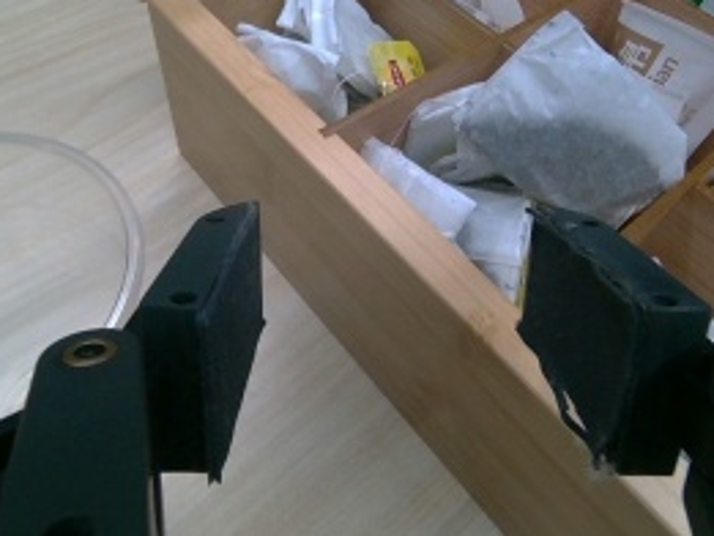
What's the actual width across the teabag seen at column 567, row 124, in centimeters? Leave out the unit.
5.3
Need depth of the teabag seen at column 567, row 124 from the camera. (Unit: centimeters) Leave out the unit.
15.2
